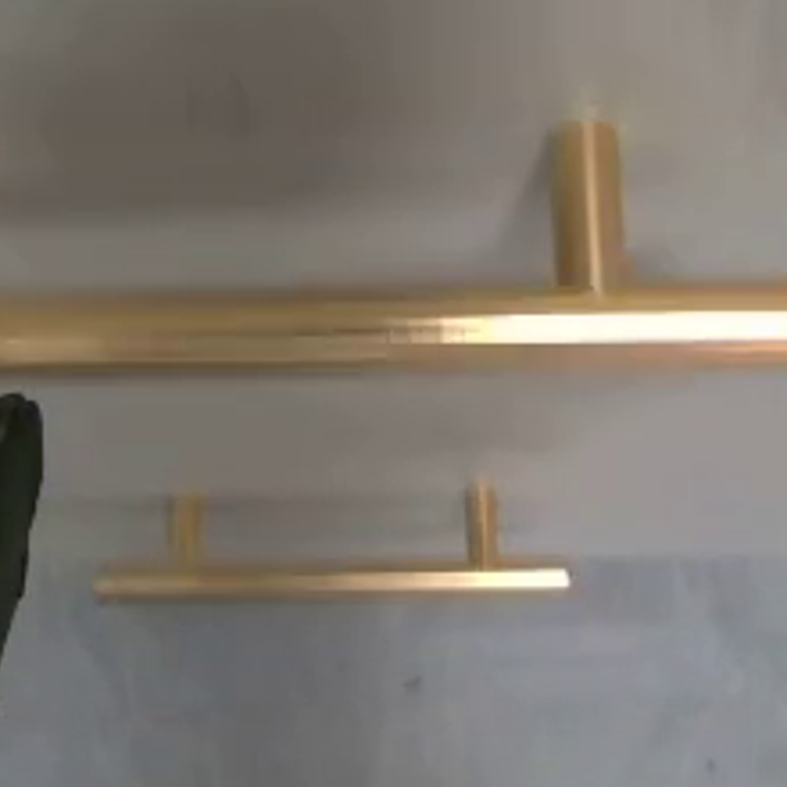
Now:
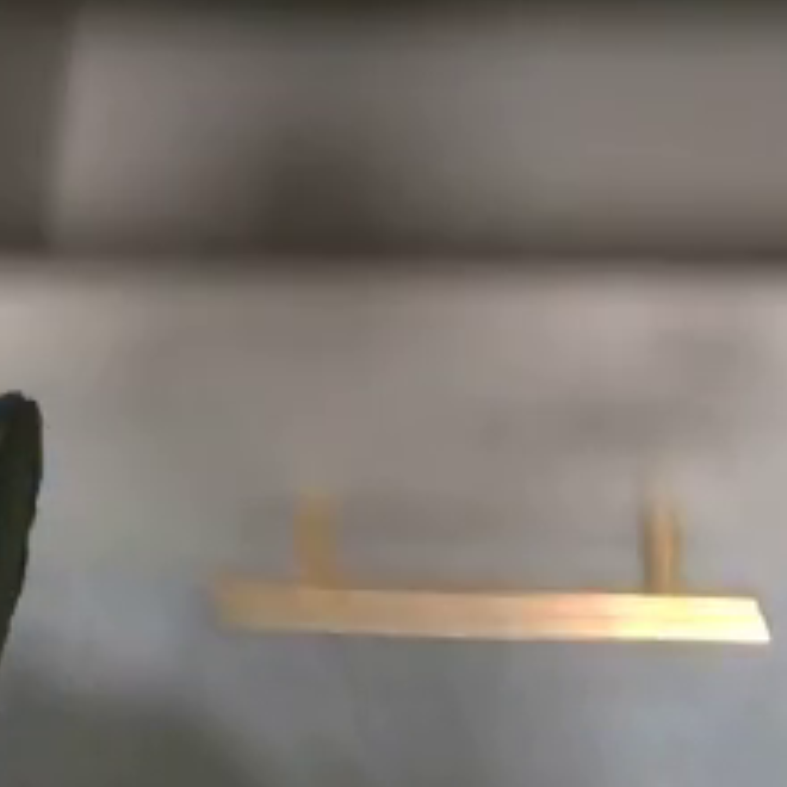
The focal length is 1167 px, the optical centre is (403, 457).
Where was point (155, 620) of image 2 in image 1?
out of view
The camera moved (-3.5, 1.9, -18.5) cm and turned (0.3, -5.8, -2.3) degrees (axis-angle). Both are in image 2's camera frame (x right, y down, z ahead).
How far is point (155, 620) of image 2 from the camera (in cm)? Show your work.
Same point in image 1: out of view, so can't triangulate
Depth by eye ≈ 77.0 cm
